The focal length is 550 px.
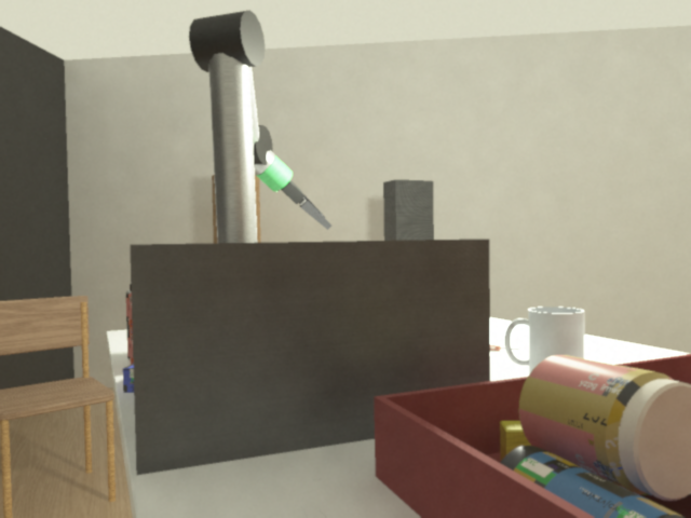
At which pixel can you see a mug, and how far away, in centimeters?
[549,335], 81.2 centimeters

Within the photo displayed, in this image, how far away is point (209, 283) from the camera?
21.33 inches

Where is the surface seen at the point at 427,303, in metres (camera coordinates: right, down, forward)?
(0.093, 0.051, 0.627)

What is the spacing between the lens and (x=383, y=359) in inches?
24.01

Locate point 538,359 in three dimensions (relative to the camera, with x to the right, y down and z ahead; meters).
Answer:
(0.290, 0.152, 0.826)

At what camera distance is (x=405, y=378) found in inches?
24.40

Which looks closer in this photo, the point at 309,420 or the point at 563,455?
the point at 563,455

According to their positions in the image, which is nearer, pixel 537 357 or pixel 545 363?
pixel 545 363

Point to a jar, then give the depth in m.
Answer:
[612, 422], 0.352 m

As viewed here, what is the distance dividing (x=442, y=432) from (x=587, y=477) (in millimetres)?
102

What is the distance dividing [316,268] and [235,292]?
88mm

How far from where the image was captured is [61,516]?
7.241ft

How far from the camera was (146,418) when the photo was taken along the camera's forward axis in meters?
0.524

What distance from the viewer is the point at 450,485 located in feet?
1.289

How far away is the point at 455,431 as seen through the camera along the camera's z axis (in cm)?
53.5

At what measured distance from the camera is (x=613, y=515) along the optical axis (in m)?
0.317

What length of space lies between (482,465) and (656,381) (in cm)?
12.6

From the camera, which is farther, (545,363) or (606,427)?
(545,363)

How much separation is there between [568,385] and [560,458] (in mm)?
52
